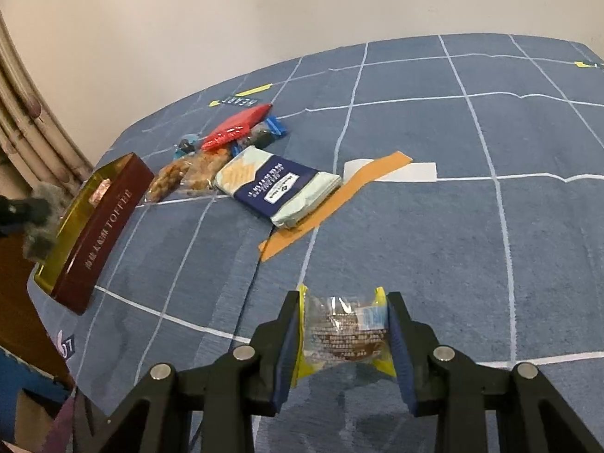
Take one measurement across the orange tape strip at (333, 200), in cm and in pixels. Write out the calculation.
Actual size ≈ 13.5 cm
Edges: (260, 251), (402, 153)
Size in the image = √((402 - 260)² + (251 - 153)²) = 173 px
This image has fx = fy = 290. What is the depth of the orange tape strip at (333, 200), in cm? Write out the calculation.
Depth = focal length · actual size / size in the image = 290 · 13.5 / 173 = 22.6 cm
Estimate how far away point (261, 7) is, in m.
0.397
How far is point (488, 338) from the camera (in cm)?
12.3
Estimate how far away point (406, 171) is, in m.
0.211
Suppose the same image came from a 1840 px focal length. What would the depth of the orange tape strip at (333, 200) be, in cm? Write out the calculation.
Depth = focal length · actual size / size in the image = 1840 · 13.5 / 173 = 143.6 cm
